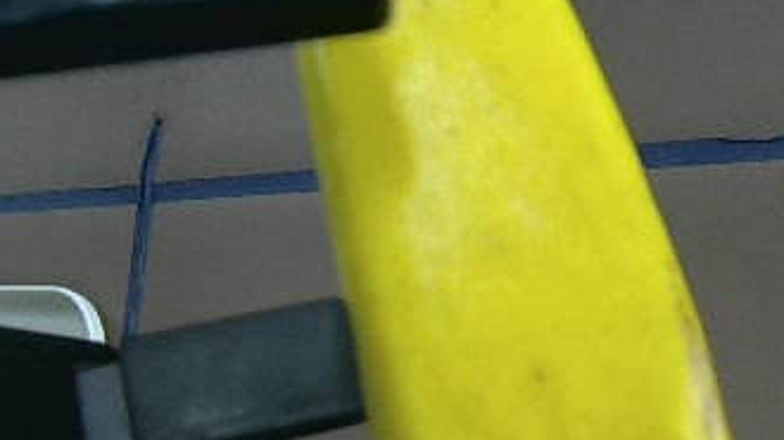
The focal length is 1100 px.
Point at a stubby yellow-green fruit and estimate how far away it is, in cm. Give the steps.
Pixel: (538, 384)
Edges: (366, 403), (694, 315)
Apparent size = √((694 - 366)² + (403 - 315)²) = 340 px
True size ≈ 3.9 cm
Distance = focal length × true size / apparent size = 1100 × 3.9 / 340 = 12.6 cm
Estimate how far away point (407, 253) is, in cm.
12.2
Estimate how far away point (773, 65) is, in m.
0.39
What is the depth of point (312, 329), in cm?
16.8
